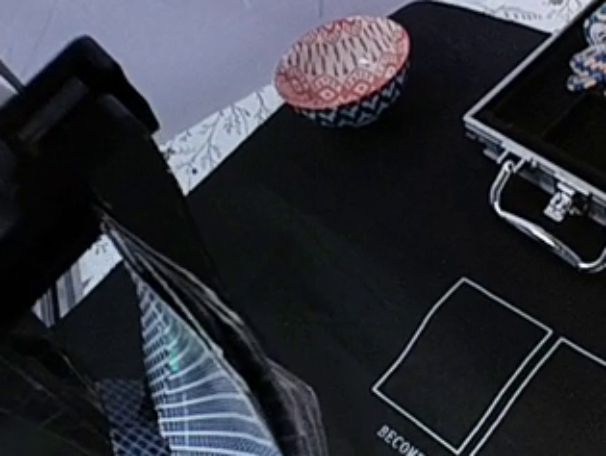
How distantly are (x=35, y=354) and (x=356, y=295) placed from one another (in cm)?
28.3

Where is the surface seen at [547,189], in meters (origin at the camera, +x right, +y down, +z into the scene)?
(0.169, -0.026, 0.431)

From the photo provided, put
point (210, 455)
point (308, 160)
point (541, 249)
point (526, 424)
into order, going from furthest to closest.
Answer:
point (308, 160), point (541, 249), point (526, 424), point (210, 455)

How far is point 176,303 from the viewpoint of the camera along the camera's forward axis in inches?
5.48

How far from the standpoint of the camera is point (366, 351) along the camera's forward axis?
16.36 inches

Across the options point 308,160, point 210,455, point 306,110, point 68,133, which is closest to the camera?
point 210,455

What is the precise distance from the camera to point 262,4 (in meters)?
0.645

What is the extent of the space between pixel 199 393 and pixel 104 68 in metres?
0.088

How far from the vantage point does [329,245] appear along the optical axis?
1.573ft

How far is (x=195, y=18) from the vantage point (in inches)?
24.75

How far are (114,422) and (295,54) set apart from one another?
43.6 centimetres

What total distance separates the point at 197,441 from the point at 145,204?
5.7 centimetres

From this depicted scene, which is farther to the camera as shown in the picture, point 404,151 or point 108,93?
point 404,151

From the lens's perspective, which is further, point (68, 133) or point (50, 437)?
point (50, 437)

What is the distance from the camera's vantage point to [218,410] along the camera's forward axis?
4.72 inches

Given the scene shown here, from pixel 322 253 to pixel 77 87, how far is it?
1.079 ft

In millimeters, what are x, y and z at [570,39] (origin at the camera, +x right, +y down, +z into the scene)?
(218, -151, 488)

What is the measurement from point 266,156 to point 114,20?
0.210 metres

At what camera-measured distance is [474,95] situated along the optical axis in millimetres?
522

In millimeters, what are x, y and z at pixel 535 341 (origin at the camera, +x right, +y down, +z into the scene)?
(141, 69, 377)

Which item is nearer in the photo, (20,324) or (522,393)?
(20,324)

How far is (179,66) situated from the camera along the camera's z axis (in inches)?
25.85

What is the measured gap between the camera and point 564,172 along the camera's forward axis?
1.326 ft
